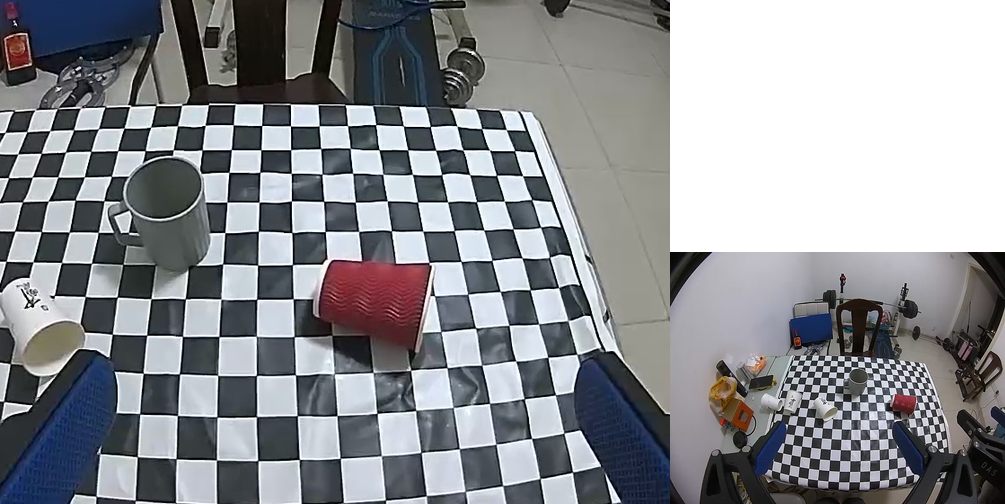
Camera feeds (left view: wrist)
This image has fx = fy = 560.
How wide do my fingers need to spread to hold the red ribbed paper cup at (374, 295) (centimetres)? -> About 7.6 centimetres.
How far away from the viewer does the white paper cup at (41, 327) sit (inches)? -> It's 17.8 inches away.
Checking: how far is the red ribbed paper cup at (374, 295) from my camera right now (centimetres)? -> I'd say 51.3 centimetres.
